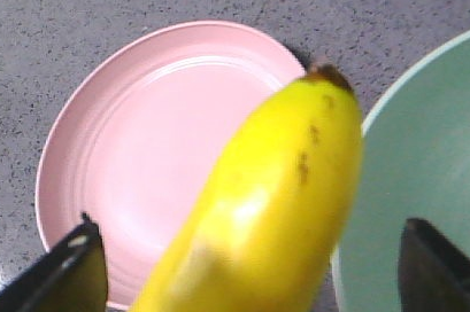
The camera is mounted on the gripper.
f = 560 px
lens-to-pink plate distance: 39.3 centimeters.
